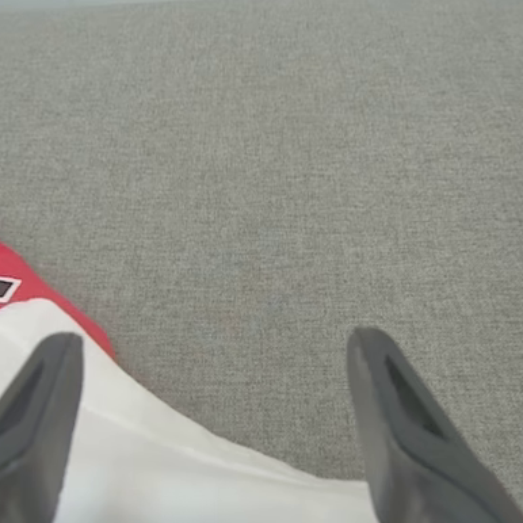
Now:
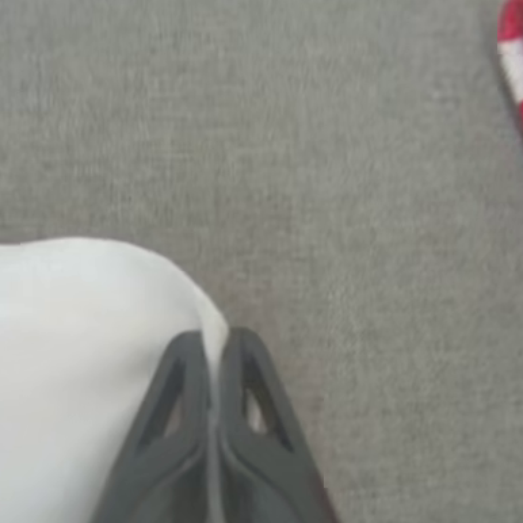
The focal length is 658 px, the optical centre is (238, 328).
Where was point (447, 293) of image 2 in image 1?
[520, 350]
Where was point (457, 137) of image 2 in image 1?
[521, 244]
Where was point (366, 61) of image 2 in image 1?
[448, 194]
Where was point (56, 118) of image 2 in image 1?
[219, 226]
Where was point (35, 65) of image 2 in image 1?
[206, 193]
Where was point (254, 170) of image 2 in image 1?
[364, 262]
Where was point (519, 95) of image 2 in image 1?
out of view
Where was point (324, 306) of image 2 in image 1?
[421, 356]
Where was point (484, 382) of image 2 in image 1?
out of view
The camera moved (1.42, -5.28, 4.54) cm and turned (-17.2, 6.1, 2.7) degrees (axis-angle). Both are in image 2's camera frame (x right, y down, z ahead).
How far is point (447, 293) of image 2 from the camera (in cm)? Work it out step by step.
Match in image 1: (520, 350)
Lens distortion: small
Without the rotation = (520, 350) rotated by (17.2, -6.1, -2.7) degrees = (445, 139)
Disparity in y = 139 − 293 = -154 px
Pixels from centre = 139 − 328 = -189 px
Depth = (focal length × move down − pixels from centre × move ahead) / disparity = (658 × (-5.28) − (-189) × 4.54) / (-154) = (-3474.24 − (-858.06)) / (-154) = -2616.18 / (-154) = 17.0 cm
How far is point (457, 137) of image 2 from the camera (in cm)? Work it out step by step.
Match in image 1: (521, 244)
Lens distortion: small
Without the rotation = (521, 244) rotated by (17.2, -6.1, -2.7) degrees = (453, 24)
Disparity in y = 24 − 137 = -113 px
Pixels from centre = 24 − 328 = -304 px
Depth = (focal length × move down − pixels from centre × move ahead) / disparity = (658 × (-5.28) − (-304) × 4.54) / (-113) = (-3474.24 − (-1380.16)) / (-113) = -2094.08 / (-113) = 18.5 cm
